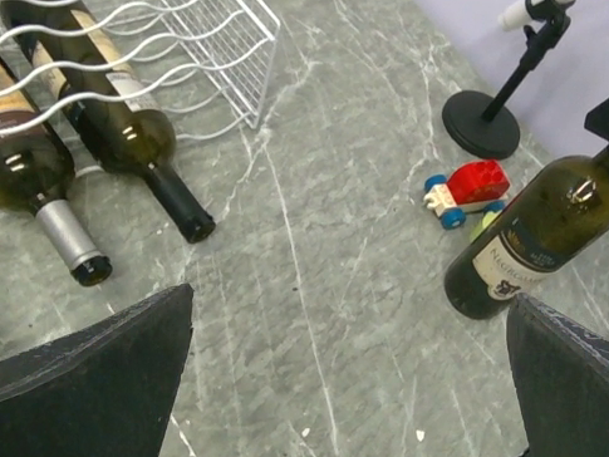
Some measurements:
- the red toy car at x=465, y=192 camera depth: 0.596 m.
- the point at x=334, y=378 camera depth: 0.493 m.
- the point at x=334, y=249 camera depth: 0.567 m.
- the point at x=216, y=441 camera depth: 0.442 m.
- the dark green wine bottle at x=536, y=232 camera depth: 0.437 m.
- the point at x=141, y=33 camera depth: 0.653 m.
